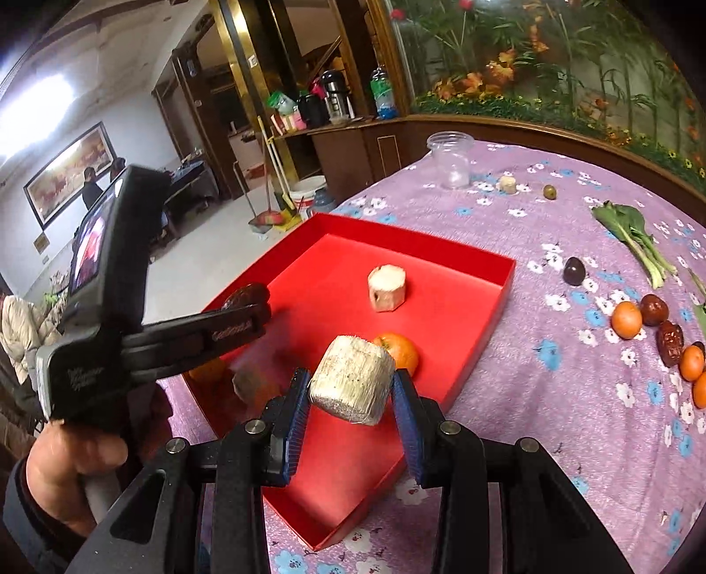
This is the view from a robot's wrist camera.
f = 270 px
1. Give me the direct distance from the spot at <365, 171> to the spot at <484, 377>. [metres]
About 1.53 meters, straight-line.
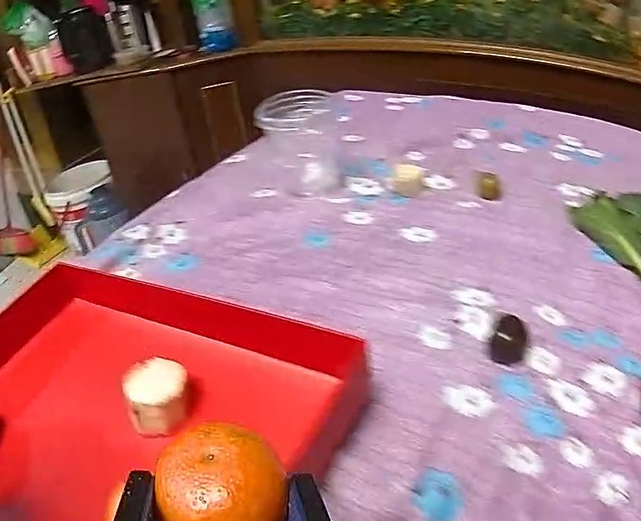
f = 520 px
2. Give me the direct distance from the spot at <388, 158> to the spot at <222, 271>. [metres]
About 0.24 meters, straight-line.
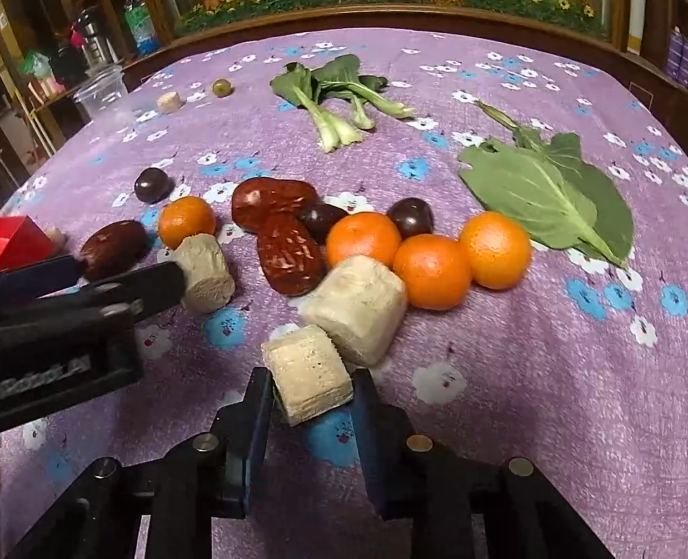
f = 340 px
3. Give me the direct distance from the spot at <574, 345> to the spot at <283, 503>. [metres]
About 0.14 meters, straight-line.
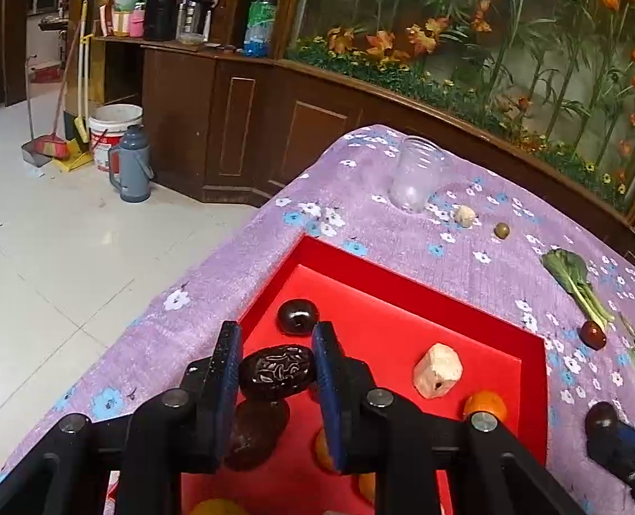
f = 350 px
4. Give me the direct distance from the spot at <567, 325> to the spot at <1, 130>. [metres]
About 3.26 meters, straight-line.
